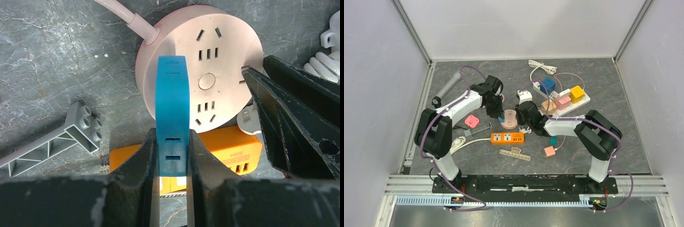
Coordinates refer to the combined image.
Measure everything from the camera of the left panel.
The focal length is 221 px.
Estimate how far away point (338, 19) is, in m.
0.194
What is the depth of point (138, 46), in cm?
17.3
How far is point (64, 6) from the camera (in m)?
0.145
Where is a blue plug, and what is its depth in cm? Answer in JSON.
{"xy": [172, 105], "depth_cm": 10.1}
